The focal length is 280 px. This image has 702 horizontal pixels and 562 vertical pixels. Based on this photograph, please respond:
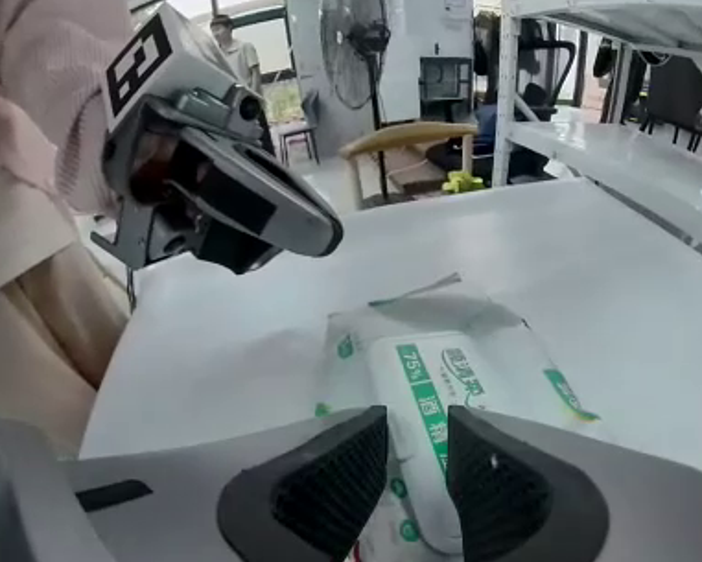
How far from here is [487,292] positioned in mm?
213

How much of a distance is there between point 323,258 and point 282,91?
3.726 m

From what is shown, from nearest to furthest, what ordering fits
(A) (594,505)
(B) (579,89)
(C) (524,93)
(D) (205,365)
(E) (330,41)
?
(A) (594,505) → (D) (205,365) → (C) (524,93) → (E) (330,41) → (B) (579,89)

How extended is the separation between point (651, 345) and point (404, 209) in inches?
11.90

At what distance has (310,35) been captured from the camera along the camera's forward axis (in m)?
2.559

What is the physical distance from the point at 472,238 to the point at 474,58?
14.247 feet

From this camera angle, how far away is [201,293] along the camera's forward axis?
0.283m

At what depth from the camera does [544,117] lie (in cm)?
82.7

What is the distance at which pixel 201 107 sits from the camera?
0.502ft

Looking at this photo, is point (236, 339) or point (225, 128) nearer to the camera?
point (225, 128)

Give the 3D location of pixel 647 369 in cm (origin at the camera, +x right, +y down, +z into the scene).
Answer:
(19.9, 6.5, 11.9)

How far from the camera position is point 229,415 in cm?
17.2

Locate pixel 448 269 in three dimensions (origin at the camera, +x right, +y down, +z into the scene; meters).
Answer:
(0.089, -0.010, 0.243)

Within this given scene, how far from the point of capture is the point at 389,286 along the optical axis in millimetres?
241

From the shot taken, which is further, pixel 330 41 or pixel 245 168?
pixel 330 41

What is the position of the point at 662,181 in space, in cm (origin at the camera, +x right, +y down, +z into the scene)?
(58.5, -19.8, 30.8)

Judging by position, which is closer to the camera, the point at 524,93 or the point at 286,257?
the point at 286,257

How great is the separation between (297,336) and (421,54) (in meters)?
4.060

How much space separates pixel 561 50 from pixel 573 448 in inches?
63.19

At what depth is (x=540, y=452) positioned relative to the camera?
0.059 meters

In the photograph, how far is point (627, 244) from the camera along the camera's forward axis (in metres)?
0.215

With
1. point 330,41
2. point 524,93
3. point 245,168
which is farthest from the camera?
point 330,41

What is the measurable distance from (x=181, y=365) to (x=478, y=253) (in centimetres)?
28.3
